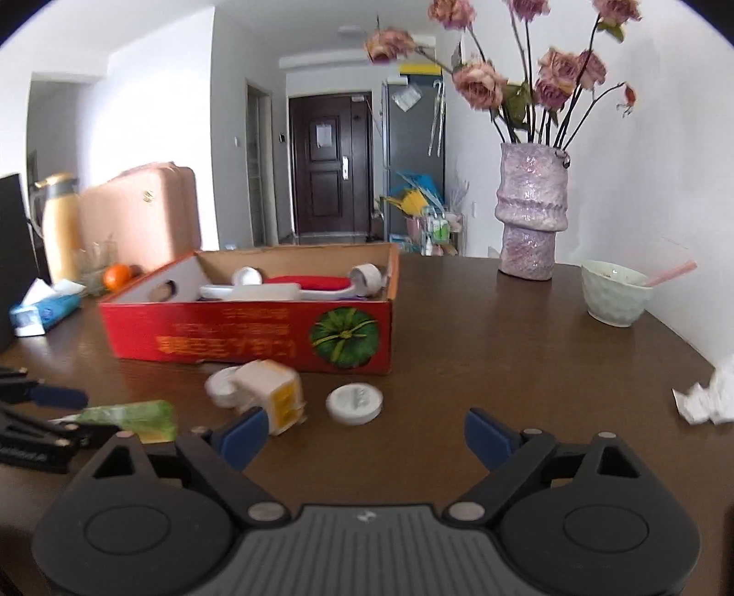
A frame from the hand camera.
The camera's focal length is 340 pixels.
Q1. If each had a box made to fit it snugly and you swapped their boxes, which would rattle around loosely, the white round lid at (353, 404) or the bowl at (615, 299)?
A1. the white round lid

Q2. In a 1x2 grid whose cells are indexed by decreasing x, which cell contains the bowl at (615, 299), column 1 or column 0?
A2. column 0

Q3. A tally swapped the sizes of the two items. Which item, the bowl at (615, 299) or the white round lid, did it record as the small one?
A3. the bowl

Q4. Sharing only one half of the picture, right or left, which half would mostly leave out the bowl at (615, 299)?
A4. left

